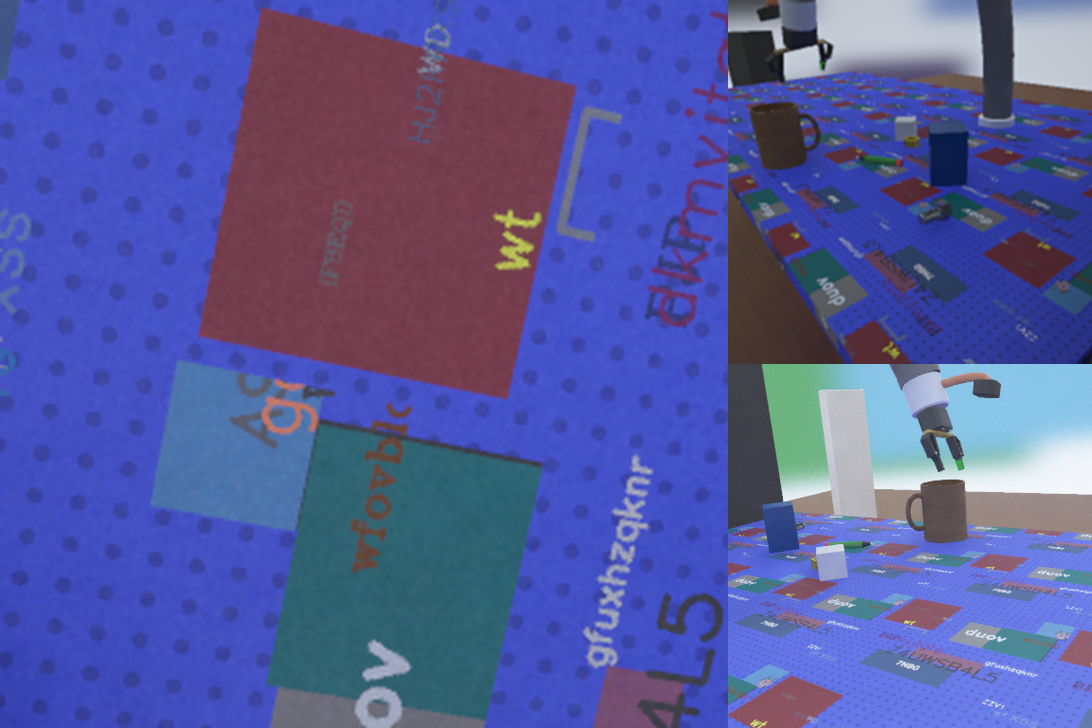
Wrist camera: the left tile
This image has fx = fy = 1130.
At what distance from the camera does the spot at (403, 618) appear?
0.269 m

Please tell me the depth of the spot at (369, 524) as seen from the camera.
0.267 m

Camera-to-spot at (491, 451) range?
0.270 m

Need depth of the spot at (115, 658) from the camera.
0.260 m

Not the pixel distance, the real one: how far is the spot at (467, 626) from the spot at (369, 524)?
0.035 m

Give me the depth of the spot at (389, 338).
0.265 m

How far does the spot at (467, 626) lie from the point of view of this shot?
0.271 m

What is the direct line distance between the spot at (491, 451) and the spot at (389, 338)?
0.037 m

